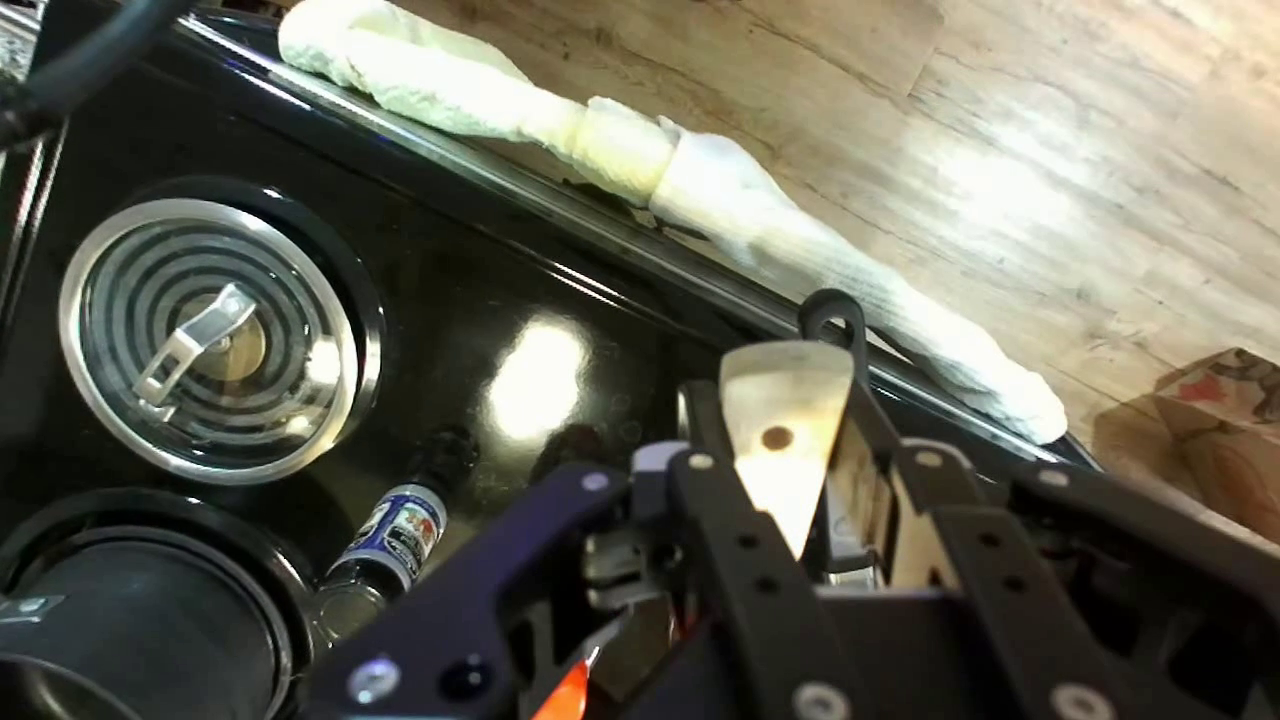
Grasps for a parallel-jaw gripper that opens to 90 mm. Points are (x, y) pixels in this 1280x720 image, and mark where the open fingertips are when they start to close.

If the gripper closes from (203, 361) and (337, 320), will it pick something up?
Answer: No

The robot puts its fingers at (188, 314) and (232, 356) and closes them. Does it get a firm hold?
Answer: Yes

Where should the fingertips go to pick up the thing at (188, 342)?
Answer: [[180, 313], [239, 360]]

